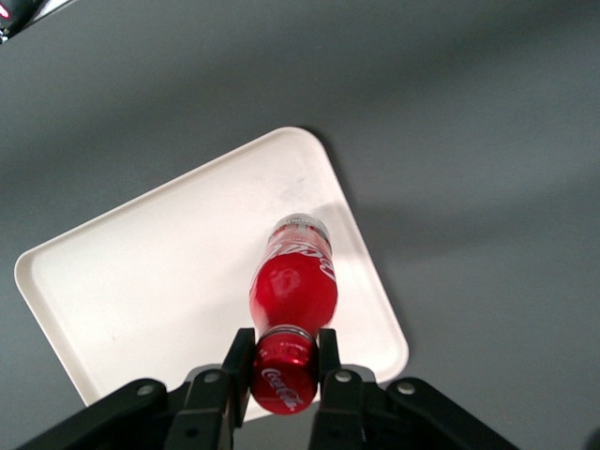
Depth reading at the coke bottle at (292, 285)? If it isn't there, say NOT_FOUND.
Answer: Close to 7.0 inches.
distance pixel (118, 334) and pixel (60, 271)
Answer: Straight line: 3.6 inches.
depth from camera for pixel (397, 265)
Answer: It's about 13.4 inches away.
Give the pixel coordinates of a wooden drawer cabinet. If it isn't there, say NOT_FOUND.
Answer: NOT_FOUND
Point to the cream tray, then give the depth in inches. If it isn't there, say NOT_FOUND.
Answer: (142, 282), 14.8 inches
